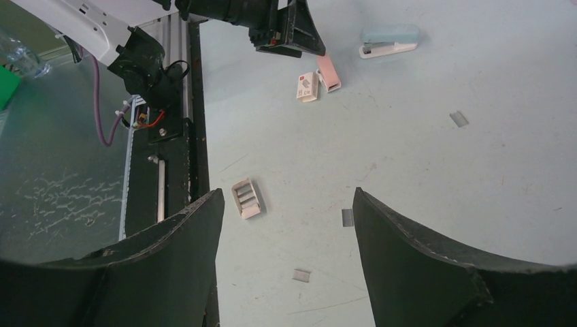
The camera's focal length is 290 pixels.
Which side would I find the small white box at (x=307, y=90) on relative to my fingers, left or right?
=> For the small white box at (x=307, y=90), it's right.
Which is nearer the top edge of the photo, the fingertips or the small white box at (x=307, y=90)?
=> The small white box at (x=307, y=90) is closer to the top edge than the fingertips.
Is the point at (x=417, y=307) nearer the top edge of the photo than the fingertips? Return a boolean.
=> False.
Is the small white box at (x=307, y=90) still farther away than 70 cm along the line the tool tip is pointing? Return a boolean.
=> False
